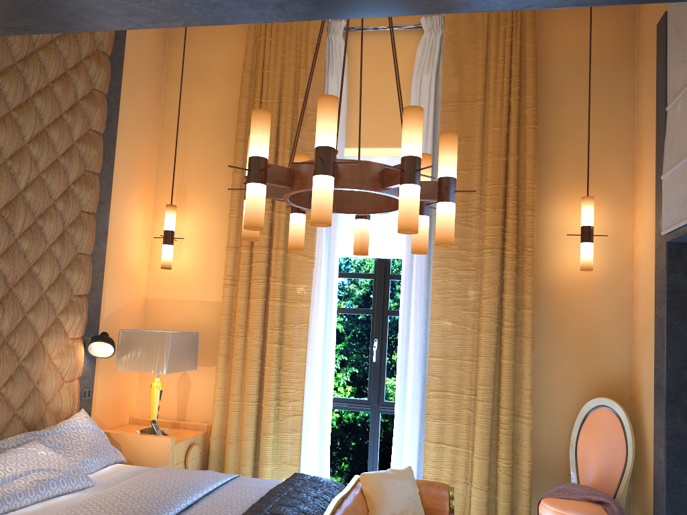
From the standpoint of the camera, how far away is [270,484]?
145 inches

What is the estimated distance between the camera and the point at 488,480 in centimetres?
423

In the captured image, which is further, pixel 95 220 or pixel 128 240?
pixel 128 240

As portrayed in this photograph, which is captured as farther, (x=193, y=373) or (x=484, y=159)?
(x=193, y=373)

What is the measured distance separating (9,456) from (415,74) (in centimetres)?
383

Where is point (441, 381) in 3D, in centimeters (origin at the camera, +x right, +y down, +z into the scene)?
(73, 83, 442)

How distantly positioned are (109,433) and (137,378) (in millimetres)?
794

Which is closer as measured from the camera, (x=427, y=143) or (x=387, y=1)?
(x=387, y=1)

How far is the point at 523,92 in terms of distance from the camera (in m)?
4.51

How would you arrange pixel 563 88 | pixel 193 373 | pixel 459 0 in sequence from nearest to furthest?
pixel 459 0 → pixel 563 88 → pixel 193 373

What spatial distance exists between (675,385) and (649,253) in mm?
964

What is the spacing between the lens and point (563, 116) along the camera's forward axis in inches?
180

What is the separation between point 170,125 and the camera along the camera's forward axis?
17.2ft

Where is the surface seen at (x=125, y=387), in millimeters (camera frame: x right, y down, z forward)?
(-1783, 961, 4873)

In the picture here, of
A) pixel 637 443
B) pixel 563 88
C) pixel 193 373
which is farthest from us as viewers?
pixel 193 373

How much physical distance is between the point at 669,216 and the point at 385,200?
1757 mm

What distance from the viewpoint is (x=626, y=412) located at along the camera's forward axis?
4049 mm

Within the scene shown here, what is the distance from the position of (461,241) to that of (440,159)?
1773mm

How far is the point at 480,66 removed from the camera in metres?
4.57

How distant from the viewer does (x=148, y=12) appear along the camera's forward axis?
3.60ft

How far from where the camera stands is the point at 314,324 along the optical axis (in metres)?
4.64

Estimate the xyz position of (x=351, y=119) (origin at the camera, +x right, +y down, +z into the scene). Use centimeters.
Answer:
(6, -125, 492)

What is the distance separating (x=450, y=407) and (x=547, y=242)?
1443 mm
